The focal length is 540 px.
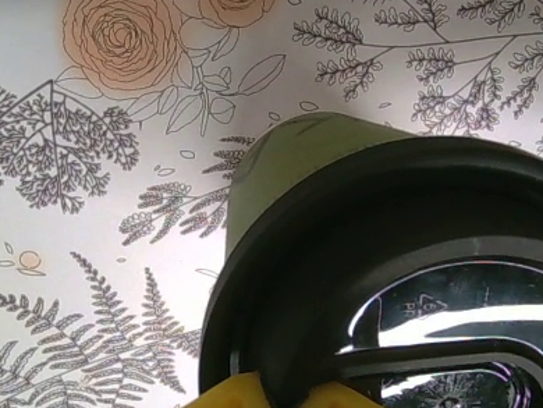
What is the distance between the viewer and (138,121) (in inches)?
7.63

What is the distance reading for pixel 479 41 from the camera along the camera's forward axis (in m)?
0.202

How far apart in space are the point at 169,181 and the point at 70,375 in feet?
0.307

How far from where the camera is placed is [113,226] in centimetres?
20.5

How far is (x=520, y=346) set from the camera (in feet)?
0.298

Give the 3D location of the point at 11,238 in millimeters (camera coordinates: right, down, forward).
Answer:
(-97, 13, 201)

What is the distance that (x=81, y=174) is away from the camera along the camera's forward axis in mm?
197

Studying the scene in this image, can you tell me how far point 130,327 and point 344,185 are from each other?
0.519 feet

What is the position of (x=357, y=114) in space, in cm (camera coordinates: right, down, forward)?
(3.2, -3.4, 20.5)

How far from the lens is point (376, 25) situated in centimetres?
19.5

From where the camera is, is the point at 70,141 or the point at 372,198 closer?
the point at 372,198

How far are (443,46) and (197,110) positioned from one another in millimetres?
94

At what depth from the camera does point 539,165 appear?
0.300 ft

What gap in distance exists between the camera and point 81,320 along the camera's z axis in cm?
21.6

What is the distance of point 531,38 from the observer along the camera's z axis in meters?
0.205

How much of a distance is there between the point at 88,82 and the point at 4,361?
0.118 metres

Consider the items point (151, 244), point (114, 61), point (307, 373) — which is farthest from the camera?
point (151, 244)

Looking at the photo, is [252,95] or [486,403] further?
[252,95]

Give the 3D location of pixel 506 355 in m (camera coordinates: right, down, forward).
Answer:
(0.039, 0.025, 0.090)

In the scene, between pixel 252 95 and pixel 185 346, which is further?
pixel 185 346

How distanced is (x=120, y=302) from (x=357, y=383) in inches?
5.79

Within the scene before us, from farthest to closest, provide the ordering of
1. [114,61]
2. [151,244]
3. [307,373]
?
[151,244], [114,61], [307,373]

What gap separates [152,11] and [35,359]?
144 mm
